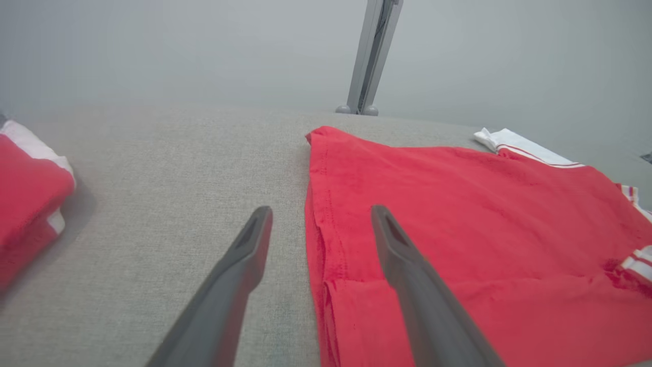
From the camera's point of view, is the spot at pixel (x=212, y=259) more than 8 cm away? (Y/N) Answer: Y.
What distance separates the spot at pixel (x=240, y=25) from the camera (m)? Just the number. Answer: 0.515
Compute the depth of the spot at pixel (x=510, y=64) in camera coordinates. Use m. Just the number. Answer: 0.592
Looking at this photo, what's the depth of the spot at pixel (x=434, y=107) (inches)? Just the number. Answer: 26.7
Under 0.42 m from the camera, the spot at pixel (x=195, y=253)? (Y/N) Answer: Y.
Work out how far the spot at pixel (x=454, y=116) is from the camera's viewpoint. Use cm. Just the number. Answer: 69.7
